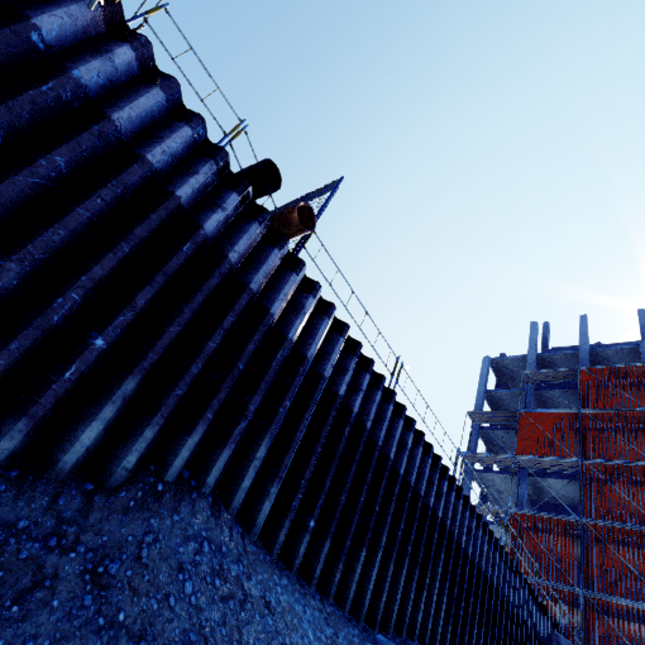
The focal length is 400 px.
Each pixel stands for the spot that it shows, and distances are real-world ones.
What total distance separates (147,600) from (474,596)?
9.96 meters

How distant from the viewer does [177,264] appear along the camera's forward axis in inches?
190

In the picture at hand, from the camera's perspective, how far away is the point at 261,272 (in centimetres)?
591

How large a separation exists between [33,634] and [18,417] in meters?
1.71

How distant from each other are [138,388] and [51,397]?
0.86 metres

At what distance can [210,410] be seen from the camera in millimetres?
4852

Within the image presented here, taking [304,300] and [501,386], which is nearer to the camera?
[304,300]

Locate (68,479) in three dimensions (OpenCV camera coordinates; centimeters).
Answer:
(-234, 146, 356)

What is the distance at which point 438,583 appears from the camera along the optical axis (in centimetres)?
861

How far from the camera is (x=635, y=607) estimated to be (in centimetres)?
2118

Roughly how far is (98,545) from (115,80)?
16.1 feet

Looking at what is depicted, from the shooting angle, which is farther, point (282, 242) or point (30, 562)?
point (282, 242)

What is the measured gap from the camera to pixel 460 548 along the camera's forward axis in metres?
9.77

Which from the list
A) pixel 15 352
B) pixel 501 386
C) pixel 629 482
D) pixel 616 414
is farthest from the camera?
pixel 501 386

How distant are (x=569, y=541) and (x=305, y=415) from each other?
1023 inches

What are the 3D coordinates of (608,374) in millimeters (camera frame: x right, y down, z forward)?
(21651, 4092, 31641)

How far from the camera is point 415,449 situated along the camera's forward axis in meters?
8.83

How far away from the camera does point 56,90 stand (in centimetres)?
406

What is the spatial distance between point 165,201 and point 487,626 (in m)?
12.5

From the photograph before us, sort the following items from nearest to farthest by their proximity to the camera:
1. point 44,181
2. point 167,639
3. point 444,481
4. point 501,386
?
point 167,639 → point 44,181 → point 444,481 → point 501,386

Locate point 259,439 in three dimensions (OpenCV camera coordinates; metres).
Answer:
(-0.87, 1.61, 5.44)

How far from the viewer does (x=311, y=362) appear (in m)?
6.70

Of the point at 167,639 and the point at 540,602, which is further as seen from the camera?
the point at 540,602
